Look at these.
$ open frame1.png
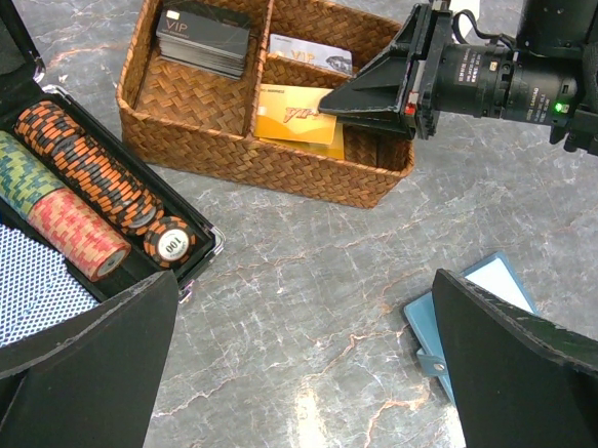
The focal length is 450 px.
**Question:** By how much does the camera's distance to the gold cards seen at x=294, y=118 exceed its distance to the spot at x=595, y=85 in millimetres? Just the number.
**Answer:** 124

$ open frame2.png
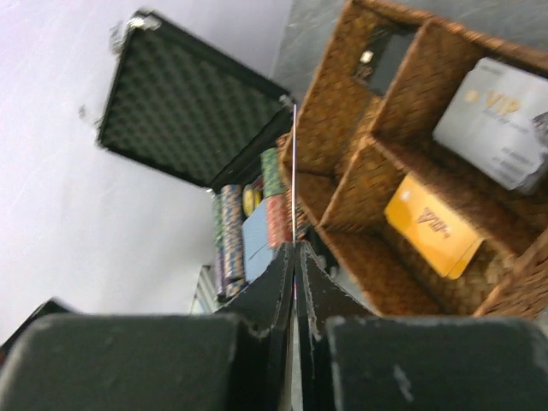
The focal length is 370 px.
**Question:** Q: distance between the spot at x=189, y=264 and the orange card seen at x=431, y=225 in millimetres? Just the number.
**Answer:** 597

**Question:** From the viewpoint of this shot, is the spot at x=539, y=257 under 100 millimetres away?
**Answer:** No

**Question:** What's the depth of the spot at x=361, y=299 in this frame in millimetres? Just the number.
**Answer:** 381

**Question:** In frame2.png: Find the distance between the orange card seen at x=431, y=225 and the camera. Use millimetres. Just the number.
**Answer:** 290

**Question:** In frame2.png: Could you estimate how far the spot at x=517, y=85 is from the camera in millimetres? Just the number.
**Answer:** 239

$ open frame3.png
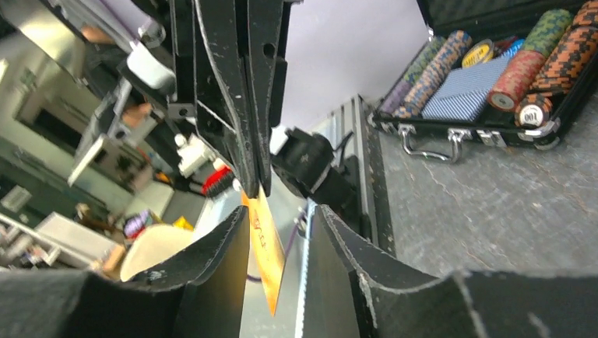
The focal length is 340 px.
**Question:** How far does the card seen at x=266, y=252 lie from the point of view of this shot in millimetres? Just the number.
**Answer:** 174

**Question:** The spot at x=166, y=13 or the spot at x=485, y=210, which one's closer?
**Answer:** spot at x=166, y=13

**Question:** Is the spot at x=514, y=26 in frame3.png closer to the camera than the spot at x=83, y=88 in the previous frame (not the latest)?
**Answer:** Yes

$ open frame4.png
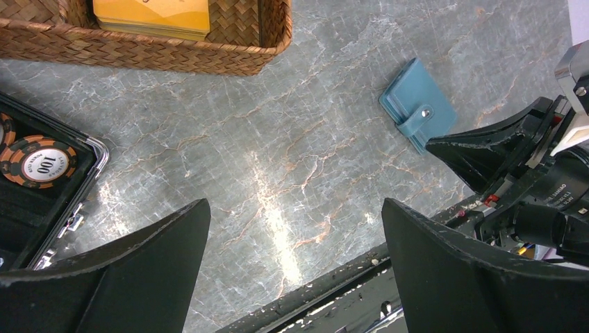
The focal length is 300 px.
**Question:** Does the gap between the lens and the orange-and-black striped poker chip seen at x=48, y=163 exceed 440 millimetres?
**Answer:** No

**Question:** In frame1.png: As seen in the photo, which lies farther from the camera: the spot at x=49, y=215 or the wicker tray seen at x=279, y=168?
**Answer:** wicker tray seen at x=279, y=168

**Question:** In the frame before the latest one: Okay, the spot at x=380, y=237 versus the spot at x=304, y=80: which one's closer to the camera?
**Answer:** spot at x=380, y=237

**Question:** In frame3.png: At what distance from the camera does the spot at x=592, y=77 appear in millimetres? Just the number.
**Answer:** 372

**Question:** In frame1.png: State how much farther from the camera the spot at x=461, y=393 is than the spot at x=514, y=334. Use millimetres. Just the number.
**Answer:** 30

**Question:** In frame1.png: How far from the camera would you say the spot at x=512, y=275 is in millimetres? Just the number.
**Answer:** 475

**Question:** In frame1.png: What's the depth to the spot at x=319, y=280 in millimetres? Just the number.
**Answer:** 422

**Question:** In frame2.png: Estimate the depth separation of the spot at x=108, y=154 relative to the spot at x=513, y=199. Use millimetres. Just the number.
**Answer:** 377

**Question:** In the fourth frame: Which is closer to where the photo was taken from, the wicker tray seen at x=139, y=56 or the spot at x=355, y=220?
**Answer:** wicker tray seen at x=139, y=56

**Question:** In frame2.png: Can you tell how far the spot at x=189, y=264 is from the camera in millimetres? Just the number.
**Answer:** 793

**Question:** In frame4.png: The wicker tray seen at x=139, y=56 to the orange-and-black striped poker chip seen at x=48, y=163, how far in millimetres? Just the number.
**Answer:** 103

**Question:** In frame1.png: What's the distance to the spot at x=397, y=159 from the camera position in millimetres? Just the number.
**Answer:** 441

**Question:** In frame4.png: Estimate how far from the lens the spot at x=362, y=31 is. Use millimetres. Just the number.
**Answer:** 363

